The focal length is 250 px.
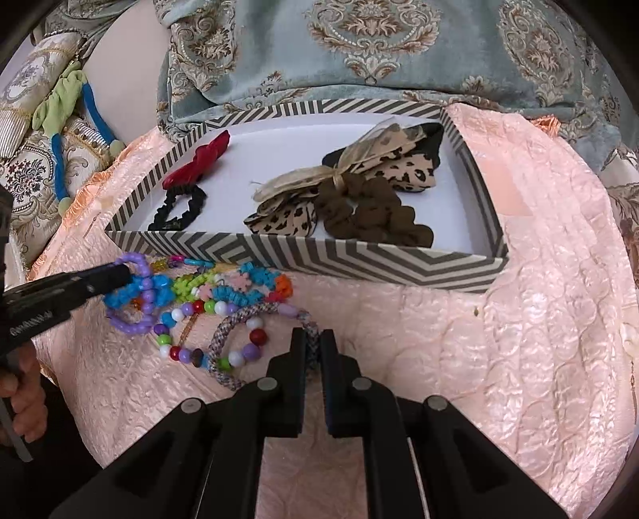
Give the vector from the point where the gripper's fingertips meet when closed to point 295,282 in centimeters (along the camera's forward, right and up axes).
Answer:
(2.3, -0.9, 3.1)

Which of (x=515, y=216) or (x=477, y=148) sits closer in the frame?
(x=515, y=216)

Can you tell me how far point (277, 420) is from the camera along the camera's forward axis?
6.6cm

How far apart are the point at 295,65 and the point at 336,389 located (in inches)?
17.35

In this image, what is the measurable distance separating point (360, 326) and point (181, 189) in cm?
22.6

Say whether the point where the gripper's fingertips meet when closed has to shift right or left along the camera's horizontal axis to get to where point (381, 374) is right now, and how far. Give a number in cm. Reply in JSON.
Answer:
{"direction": "right", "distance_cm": 3.5}

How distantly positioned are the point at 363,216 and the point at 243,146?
0.221 meters

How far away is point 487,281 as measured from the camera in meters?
0.111

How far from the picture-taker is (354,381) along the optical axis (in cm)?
7.9

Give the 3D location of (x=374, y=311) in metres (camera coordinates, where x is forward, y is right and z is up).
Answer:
(0.132, 0.037, -0.022)

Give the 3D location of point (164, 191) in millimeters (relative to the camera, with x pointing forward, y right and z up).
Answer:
(257, -181, 102)

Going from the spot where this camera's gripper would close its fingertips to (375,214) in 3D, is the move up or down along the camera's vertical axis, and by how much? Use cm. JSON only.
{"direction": "up", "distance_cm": 7.1}

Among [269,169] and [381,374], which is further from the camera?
[269,169]

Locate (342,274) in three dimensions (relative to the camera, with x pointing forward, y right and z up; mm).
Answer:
(144, 20, -1)

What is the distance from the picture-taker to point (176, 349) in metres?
0.133

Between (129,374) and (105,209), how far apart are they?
36.2cm

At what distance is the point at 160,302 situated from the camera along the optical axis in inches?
6.14

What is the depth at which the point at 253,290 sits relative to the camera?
150 millimetres

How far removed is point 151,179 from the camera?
23.7cm

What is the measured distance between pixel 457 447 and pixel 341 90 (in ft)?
1.355

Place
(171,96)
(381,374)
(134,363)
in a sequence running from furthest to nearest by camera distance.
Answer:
1. (171,96)
2. (134,363)
3. (381,374)

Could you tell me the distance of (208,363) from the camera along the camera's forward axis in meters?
0.120

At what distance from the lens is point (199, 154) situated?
0.748 ft

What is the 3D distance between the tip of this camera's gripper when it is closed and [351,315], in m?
0.026

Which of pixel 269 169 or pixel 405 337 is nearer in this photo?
pixel 405 337

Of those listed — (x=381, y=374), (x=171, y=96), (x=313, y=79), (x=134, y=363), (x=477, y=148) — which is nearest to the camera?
(x=381, y=374)

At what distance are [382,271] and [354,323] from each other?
0.032 meters
